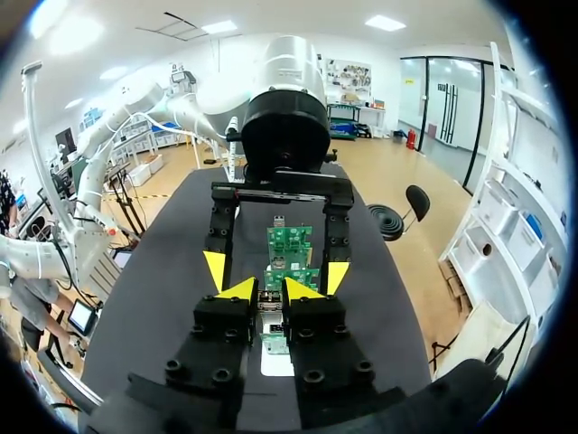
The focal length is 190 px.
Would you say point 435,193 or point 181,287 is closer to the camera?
point 181,287

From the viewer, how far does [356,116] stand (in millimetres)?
3337

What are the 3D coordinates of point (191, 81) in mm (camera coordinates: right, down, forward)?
(-1743, -2645, 2963)

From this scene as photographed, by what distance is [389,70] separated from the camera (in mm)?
2801

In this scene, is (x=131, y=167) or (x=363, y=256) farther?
(x=131, y=167)

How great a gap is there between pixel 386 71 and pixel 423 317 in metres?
4.516

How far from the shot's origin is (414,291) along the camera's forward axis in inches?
37.63

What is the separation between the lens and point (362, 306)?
0.984 ft

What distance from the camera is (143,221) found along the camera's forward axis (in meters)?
1.766

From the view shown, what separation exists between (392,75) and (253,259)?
4785mm

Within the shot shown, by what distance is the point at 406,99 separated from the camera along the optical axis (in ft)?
10.212

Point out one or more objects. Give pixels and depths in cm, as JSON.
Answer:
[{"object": "module", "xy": [272, 305], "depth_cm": 11.3}]

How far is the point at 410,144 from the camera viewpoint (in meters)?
3.195

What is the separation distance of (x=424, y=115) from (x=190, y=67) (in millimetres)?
5045

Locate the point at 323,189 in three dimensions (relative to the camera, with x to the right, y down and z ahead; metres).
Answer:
(0.043, -0.020, 0.171)

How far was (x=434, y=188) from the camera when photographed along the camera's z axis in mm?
1956

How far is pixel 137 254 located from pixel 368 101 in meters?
4.460

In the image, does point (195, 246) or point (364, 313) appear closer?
point (364, 313)
